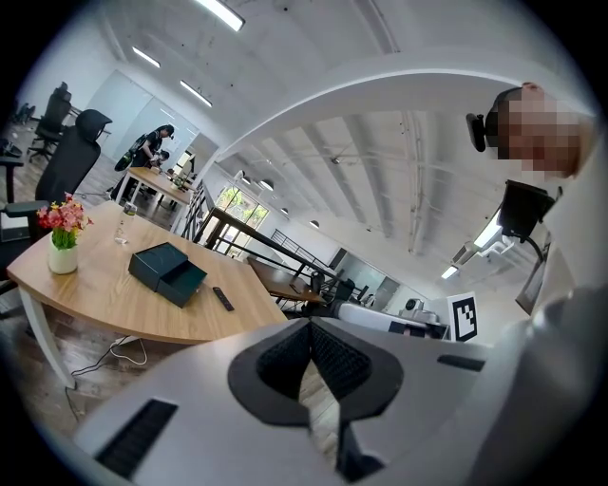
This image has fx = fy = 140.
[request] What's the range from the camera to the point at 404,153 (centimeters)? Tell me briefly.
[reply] The point at 404,153 appears at a camera distance of 203.9 cm.
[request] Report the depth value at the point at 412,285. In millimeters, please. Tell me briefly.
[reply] The point at 412,285 has a depth from the camera of 4645 mm.
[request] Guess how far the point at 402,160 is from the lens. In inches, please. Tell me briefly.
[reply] The point at 402,160 lies at roughly 85.0 in from the camera.
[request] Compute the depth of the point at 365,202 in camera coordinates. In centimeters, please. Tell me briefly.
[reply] The distance from the camera to the point at 365,202 is 450.8 cm.
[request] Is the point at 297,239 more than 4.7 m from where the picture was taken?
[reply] yes
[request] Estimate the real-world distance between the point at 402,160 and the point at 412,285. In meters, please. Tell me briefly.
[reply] The point at 402,160 and the point at 412,285 sit about 4.563 m from each other.
